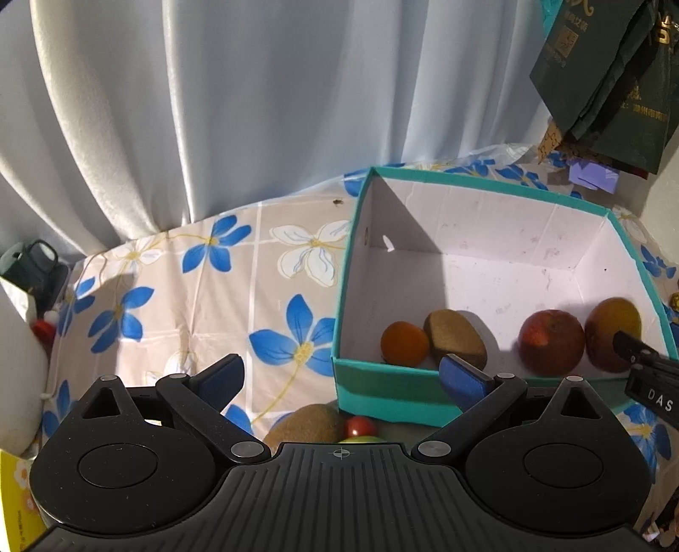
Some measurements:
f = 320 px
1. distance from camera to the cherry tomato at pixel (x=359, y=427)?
~8.8 in
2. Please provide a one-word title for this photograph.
Produce
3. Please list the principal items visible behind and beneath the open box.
Pale curtain, floral tablecloth
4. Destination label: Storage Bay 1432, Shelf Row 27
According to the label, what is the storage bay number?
Storage Bay 1432
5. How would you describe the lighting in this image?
Bright light enters from one side and casts distinct shadows inside the box.
